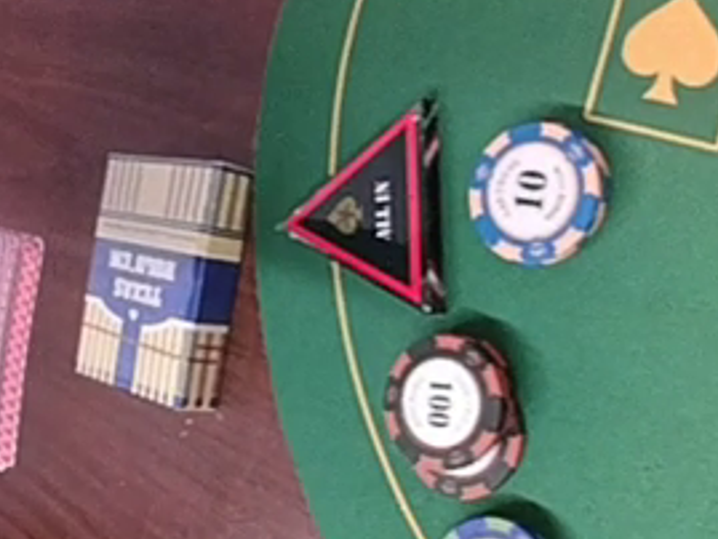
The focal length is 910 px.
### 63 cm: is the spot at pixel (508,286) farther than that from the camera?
nope

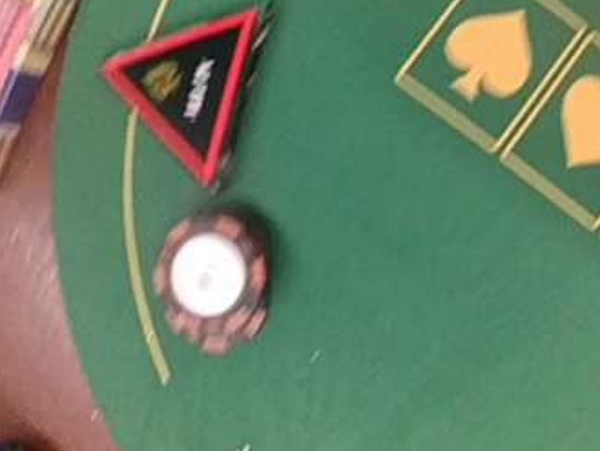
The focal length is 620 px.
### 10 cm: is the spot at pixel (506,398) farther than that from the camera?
yep

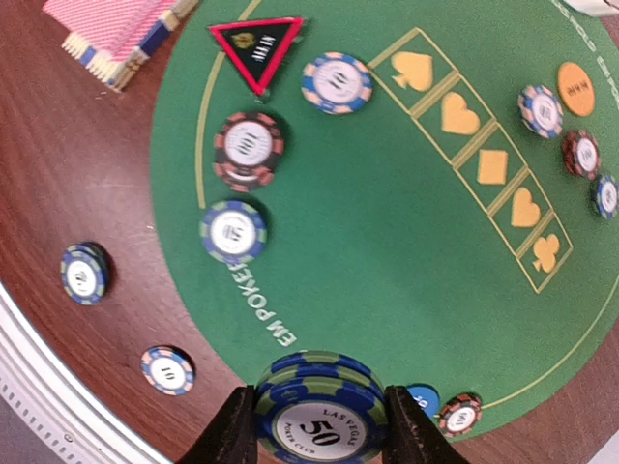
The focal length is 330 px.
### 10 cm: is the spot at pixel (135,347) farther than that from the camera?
yep

